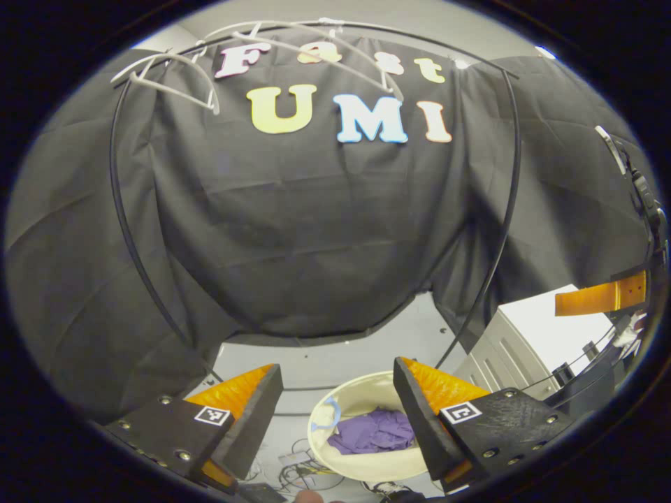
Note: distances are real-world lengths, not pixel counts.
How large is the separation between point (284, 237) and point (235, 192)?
0.311 meters

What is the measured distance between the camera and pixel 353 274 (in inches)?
43.01

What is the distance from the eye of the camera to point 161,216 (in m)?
0.783

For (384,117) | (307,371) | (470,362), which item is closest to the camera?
(470,362)

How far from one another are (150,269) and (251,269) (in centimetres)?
48.8

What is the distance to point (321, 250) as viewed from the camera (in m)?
1.004

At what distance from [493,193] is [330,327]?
1240mm

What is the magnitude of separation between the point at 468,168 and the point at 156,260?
1.552m

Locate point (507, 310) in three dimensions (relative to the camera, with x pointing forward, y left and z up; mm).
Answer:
(511, -530, -201)

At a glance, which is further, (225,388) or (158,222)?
(158,222)

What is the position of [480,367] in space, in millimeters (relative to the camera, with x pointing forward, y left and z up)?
(554, -509, -451)

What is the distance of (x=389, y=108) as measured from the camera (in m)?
0.768

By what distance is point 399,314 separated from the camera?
1.327 metres

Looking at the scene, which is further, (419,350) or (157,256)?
(419,350)

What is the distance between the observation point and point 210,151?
0.756 m

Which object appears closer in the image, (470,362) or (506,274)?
(470,362)

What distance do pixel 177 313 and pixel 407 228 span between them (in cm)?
120.4

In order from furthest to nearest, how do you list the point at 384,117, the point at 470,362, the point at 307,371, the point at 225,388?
the point at 307,371 > the point at 384,117 > the point at 470,362 > the point at 225,388

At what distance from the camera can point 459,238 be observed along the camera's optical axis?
113.2 centimetres

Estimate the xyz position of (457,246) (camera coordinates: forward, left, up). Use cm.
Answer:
(116.0, -70.8, 3.7)

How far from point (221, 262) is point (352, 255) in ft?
2.064

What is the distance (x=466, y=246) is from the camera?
1.140 m

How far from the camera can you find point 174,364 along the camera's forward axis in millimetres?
750
